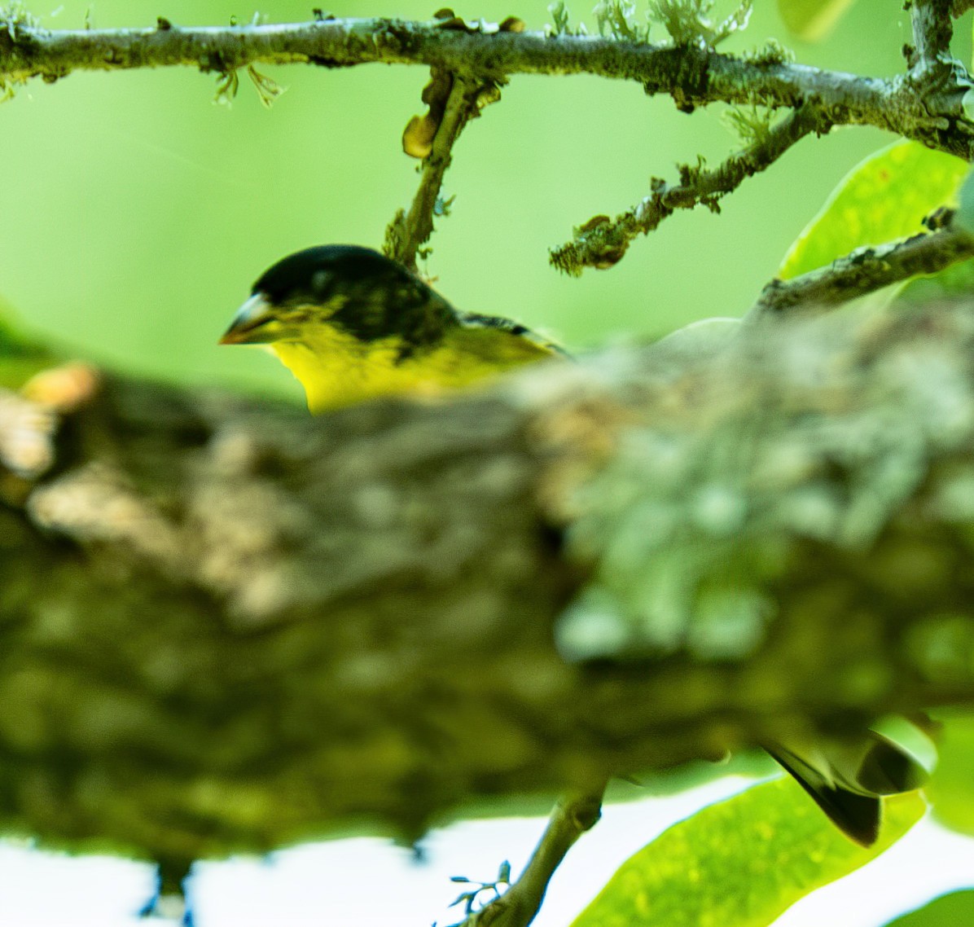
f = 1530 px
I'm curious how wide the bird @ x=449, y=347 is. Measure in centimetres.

5.1

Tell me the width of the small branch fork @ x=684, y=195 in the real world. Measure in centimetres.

0.5

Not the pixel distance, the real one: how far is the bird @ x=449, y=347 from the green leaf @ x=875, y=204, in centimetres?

6.0

